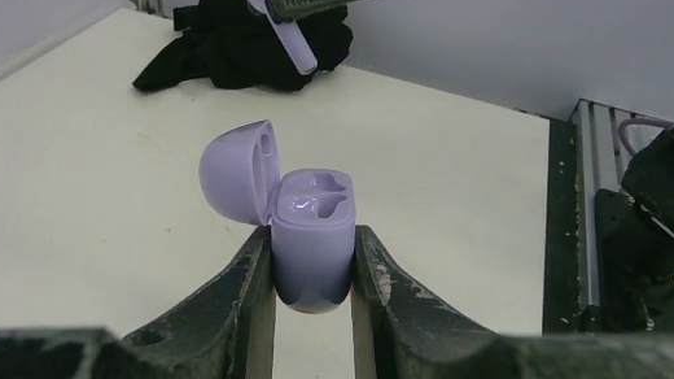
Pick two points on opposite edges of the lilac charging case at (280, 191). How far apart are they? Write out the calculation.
Actual size ≈ 4.6 cm
Opposite edges: (235, 130), (349, 283)
Size in pixels = √((349 − 235)² + (283 − 130)²) = 191 px
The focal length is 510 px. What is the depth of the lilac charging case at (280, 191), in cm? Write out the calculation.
Distance = focal length × actual size ÷ size in pixels = 510 × 4.6 ÷ 191 = 12.3 cm
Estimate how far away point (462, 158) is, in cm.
62.4
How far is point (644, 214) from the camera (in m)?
0.468
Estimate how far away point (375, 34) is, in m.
0.796
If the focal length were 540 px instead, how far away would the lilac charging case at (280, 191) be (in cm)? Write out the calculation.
Distance = focal length × actual size ÷ size in pixels = 540 × 4.6 ÷ 191 = 13.0 cm
